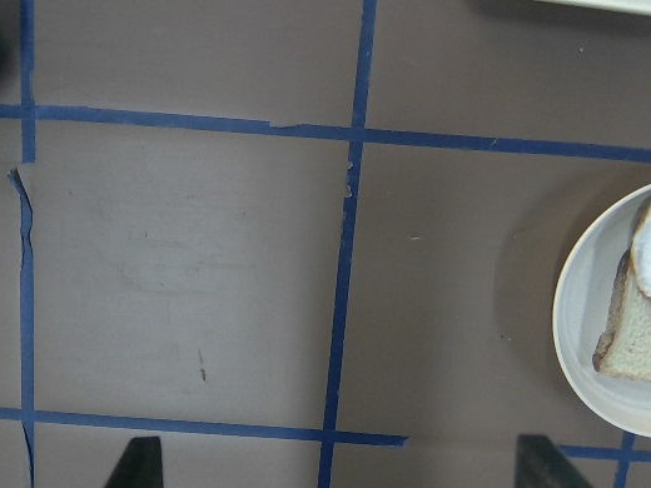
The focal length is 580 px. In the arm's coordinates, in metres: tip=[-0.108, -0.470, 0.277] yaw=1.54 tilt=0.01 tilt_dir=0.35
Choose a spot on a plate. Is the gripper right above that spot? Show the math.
Plate: pixel (645, 408)
Going straight down, the gripper lands at: (306, 272)
Error right in the picture ≈ 0.262 m
Error up in the picture ≈ -0.112 m
Picture right, in the arm's axes = (cos(yaw), sin(yaw)) = (cos(1.54), sin(1.54)) = (0.031, 1.000)
Picture up, in the arm's axes = (-sin(yaw), cos(yaw)) = (-1.000, 0.031)
Move = error right * picture right + error up * picture up = 0.262 * (0.031, 1.000) + (-0.112) * (-1.000, 0.031) = (0.120, 0.259) m
New position = tip + move = (-0.108, -0.470) + (0.120, 0.259) = (0.012, -0.211) m
Distance to move = sqrt(0.120^2 + 0.259^2) = 0.285 m
Lined up (within 0.02 m)? 0.285 >= 0.02, so no
